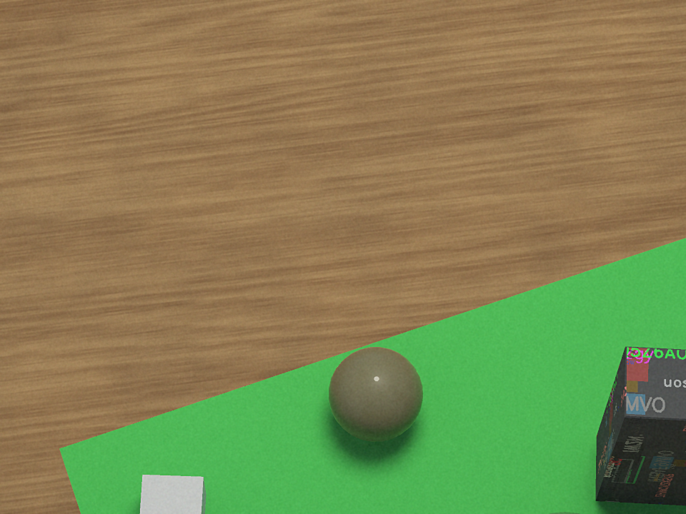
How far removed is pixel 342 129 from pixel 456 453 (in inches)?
8.92

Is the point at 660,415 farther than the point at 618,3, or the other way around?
the point at 618,3

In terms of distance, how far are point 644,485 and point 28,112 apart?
46.0 centimetres

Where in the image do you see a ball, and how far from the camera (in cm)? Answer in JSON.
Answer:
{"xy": [375, 394], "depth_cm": 147.4}

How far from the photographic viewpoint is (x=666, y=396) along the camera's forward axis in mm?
1361

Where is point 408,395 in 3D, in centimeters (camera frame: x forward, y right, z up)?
(148.1, 3.9, -8.2)

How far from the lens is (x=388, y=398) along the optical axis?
1.475 m

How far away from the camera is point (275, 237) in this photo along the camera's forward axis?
157.1cm

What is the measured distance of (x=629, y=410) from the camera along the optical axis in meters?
1.358

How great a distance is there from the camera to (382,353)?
1.489 metres

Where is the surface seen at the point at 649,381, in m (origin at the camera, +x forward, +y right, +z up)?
(1.364, 0.167, -0.068)

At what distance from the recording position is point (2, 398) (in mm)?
1531

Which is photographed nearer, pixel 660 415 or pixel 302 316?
pixel 660 415

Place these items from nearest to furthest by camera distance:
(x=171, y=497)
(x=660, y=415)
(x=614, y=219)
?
(x=660, y=415) → (x=171, y=497) → (x=614, y=219)

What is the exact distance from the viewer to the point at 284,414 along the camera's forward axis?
1.527 m

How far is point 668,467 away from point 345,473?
0.657 ft

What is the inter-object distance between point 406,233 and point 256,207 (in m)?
0.096

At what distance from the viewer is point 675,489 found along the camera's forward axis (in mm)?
1476
